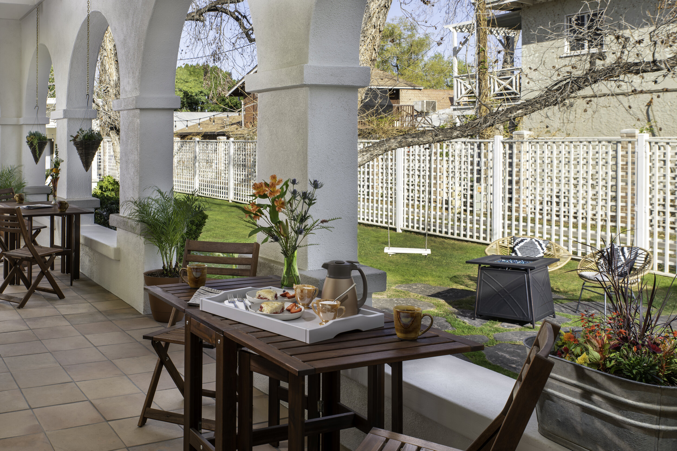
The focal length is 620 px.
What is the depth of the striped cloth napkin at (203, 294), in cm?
251.4
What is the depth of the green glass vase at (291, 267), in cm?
262.3
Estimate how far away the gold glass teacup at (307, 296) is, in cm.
222.1
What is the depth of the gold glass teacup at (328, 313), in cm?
202.7
